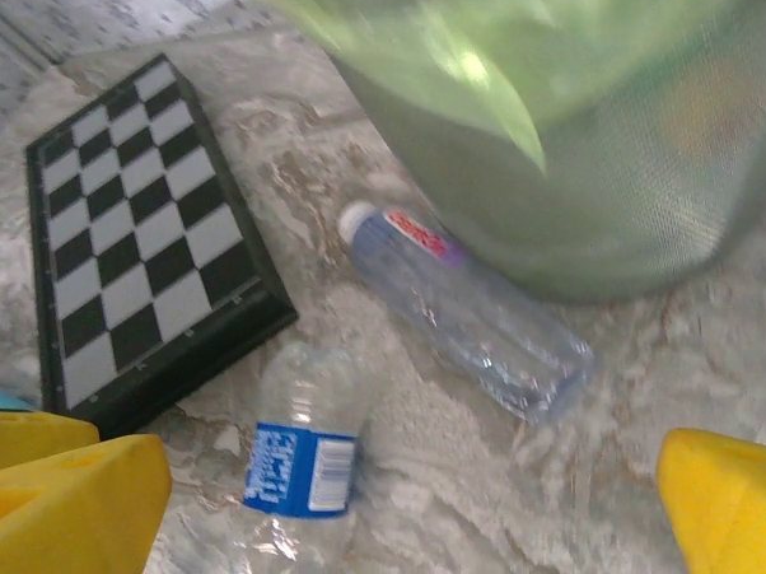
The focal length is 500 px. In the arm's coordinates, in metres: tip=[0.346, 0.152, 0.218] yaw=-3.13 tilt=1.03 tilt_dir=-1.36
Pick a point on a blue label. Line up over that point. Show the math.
Blue label: at (300, 469)
Where the gripper would land: (538, 528)
Gap right in the image ≈ -0.106 m
Gap up in the image ≈ 0.027 m
Image right, in the arm's axes = (cos(yaw), sin(yaw)) = (cos(-3.13), sin(-3.13)) = (-1.000, -0.012)
Image up, in the arm's axes = (-sin(yaw), cos(yaw)) = (0.012, -1.000)
Move = gap right · image right + gap up · image up = -0.106 · (-1.000, -0.012) + 0.027 · (0.012, -1.000) = (0.106, -0.026) m
Target = tip + move = (0.346, 0.152) + (0.106, -0.026) = (0.452, 0.126) m
Distance to move = √(0.106² + (-0.026)²) = 0.109 m
Lined up before the move (within 0.02 m)? 0.109 ≥ 0.02, so no
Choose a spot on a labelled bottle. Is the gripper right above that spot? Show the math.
Labelled bottle: at (493, 331)
Where the gripper would land: (538, 528)
Gap right in the image ≈ -0.004 m
Gap up in the image ≈ 0.089 m
Image right, in the arm's axes = (cos(yaw), sin(yaw)) = (cos(-3.13), sin(-3.13)) = (-1.000, -0.012)
Image up, in the arm's axes = (-sin(yaw), cos(yaw)) = (0.012, -1.000)
Move = gap right · image right + gap up · image up = -0.004 · (-1.000, -0.012) + 0.089 · (0.012, -1.000) = (0.005, -0.089) m
Target = tip + move = (0.346, 0.152) + (0.005, -0.089) = (0.351, 0.063) m
Distance to move = √(0.005² + (-0.089)²) = 0.089 m
Lined up (within 0.02 m)? 0.089 ≥ 0.02, so no
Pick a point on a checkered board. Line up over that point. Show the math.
Checkered board: at (159, 287)
Where the gripper would land: (538, 528)
Gap right in the image ≈ -0.240 m
Gap up in the image ≈ 0.163 m
Image right, in the arm's axes = (cos(yaw), sin(yaw)) = (cos(-3.13), sin(-3.13)) = (-1.000, -0.012)
Image up, in the arm's axes = (-sin(yaw), cos(yaw)) = (0.012, -1.000)
Move = gap right · image right + gap up · image up = -0.240 · (-1.000, -0.012) + 0.163 · (0.012, -1.000) = (0.242, -0.160) m
Target = tip + move = (0.346, 0.152) + (0.242, -0.160) = (0.588, -0.008) m
Distance to move = √(0.242² + (-0.160)²) = 0.290 m
Lined up before the move (within 0.02 m)? 0.290 ≥ 0.02, so no
